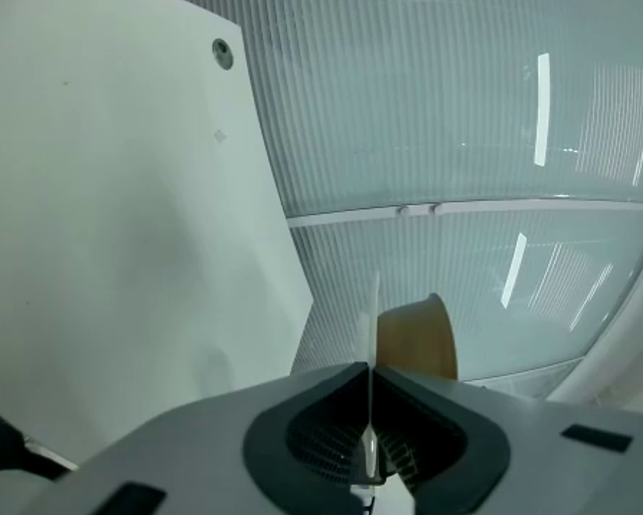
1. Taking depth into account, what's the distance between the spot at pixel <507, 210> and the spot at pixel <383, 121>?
43.7 centimeters
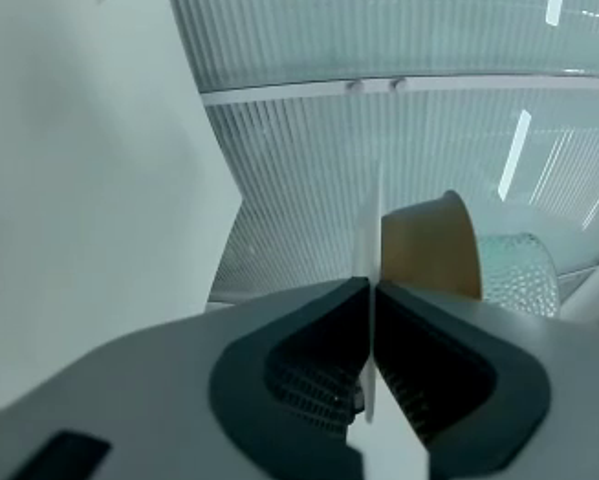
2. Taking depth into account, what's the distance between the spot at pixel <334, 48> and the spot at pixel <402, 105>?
20.7 centimeters
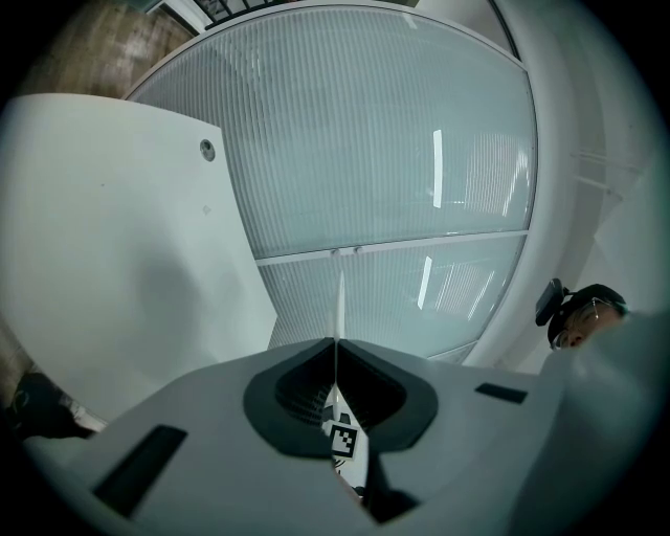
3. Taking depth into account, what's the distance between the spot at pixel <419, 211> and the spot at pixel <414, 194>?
8.2 centimeters
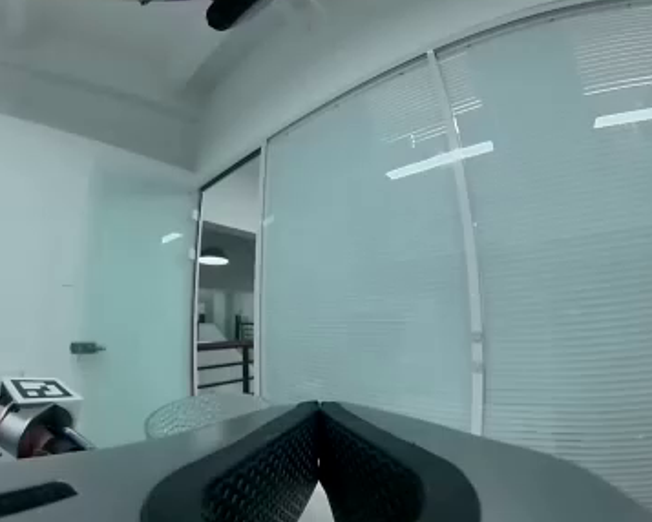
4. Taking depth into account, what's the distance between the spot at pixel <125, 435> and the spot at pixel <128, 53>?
313.2 centimeters
